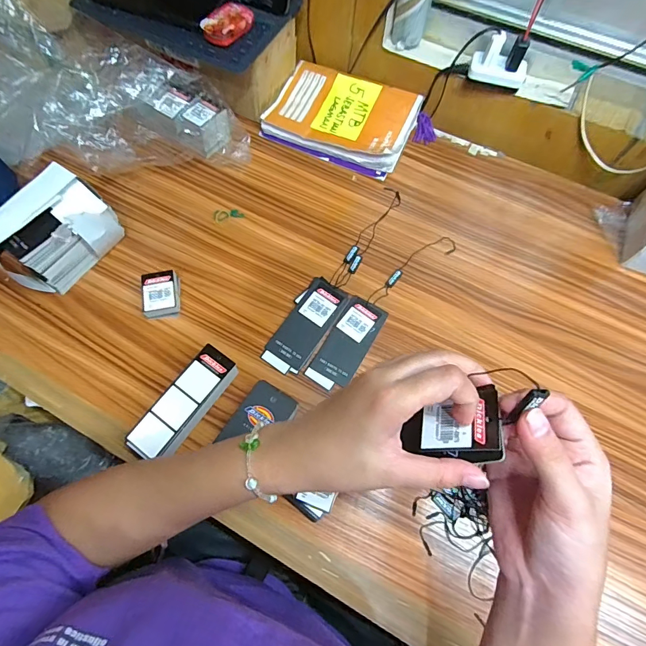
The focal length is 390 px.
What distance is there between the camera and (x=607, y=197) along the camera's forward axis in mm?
560

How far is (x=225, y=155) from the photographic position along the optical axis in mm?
553

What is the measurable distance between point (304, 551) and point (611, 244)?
53.7 cm

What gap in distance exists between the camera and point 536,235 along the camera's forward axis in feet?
1.760

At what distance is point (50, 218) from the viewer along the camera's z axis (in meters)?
0.410

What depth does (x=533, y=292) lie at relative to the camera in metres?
0.497

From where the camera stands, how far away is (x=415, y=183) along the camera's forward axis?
1.839ft

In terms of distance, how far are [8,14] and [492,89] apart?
57.7cm

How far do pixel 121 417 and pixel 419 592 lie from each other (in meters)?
0.347

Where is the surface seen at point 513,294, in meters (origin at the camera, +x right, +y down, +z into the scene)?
(0.237, -0.036, 0.495)

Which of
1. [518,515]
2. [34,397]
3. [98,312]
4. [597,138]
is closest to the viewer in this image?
[518,515]

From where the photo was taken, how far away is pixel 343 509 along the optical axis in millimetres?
388

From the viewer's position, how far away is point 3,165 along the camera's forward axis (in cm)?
51.7

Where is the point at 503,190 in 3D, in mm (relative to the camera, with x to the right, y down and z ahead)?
(257, -189, 567)

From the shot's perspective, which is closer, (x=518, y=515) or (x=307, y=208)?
(x=518, y=515)

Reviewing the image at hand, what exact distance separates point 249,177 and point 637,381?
0.550 meters

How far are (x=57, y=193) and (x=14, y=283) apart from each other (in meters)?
0.146

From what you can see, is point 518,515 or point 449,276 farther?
point 449,276

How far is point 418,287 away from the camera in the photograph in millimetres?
497

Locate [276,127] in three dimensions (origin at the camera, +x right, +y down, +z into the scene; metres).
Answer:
(-0.070, -0.289, 0.576)

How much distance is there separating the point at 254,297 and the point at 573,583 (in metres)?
0.391

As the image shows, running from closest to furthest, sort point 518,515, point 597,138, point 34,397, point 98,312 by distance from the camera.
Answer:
point 518,515 → point 34,397 → point 98,312 → point 597,138

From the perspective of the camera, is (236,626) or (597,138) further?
(597,138)
